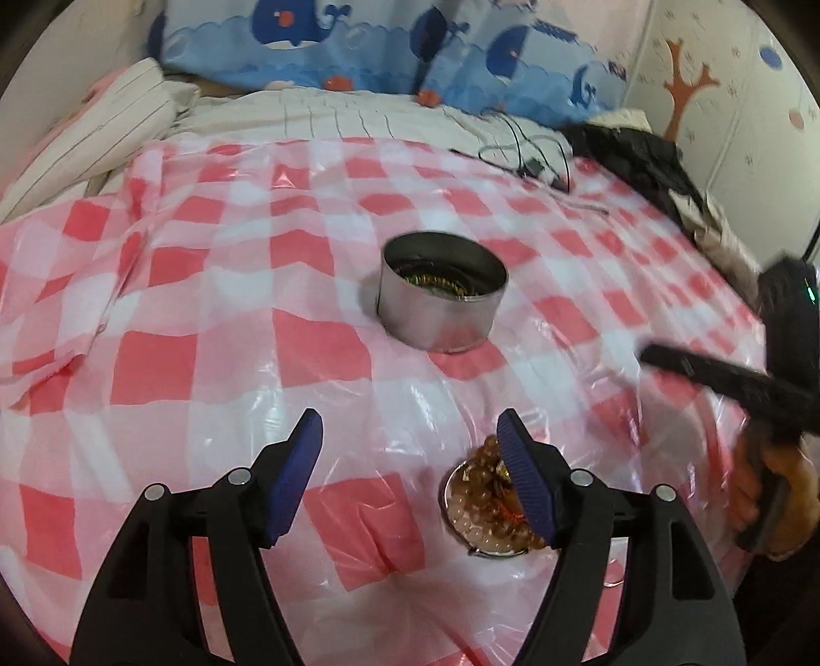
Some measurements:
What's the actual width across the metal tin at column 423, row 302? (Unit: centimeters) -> 8.6cm
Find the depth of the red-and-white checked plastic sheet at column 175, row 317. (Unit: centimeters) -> 17.3cm
